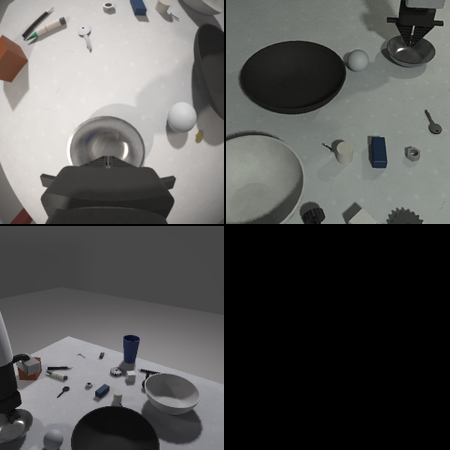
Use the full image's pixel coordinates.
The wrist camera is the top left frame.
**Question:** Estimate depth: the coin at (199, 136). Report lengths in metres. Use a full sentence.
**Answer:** Measured from the camera, the coin at (199, 136) is 0.156m away.

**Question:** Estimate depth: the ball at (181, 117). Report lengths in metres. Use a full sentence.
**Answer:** Measured from the camera, the ball at (181, 117) is 0.118m away.

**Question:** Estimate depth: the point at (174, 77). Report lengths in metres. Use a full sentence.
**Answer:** Measured from the camera, the point at (174, 77) is 0.154m away.

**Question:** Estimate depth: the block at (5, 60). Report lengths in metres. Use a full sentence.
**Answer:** Measured from the camera, the block at (5, 60) is 0.105m away.

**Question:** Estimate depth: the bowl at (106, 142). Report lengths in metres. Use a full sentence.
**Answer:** Measured from the camera, the bowl at (106, 142) is 0.153m away.

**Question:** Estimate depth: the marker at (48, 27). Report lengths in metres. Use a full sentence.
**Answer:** Measured from the camera, the marker at (48, 27) is 0.137m away.

